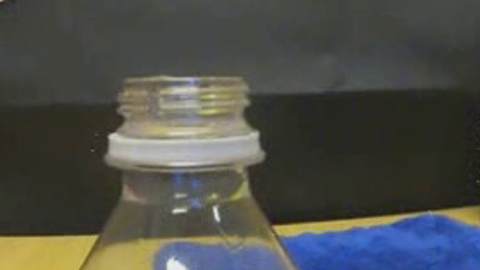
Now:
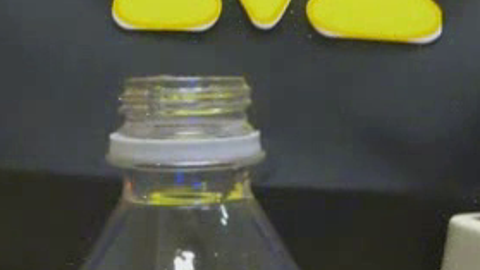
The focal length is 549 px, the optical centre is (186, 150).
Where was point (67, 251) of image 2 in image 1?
hidden
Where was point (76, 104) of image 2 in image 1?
[176, 40]
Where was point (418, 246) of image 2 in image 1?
[468, 132]
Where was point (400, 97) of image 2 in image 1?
[436, 15]
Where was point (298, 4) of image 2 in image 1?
out of view
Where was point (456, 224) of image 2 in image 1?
out of view
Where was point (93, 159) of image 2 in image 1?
hidden
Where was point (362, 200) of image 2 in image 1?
[418, 101]
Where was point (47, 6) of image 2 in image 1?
out of view
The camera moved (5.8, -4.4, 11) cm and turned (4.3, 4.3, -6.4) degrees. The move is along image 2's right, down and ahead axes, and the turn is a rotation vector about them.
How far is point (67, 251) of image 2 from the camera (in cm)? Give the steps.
Same point in image 1: hidden, so can't triangulate
Depth by eye ≈ 49.3 cm
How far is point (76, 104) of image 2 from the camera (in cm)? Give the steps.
Same point in image 1: (176, 40)
Lens distortion: too large to triangulate
Depth by eye ≈ 48.4 cm
